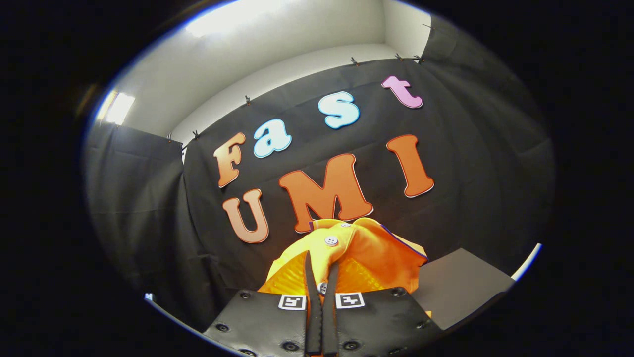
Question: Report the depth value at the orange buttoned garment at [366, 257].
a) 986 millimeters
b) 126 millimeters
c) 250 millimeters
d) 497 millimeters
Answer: b)

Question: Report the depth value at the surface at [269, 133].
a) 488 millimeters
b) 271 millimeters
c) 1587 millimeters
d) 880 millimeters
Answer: d)

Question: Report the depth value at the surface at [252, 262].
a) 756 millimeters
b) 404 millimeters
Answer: a)

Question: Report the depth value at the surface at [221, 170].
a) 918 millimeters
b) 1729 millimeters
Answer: a)

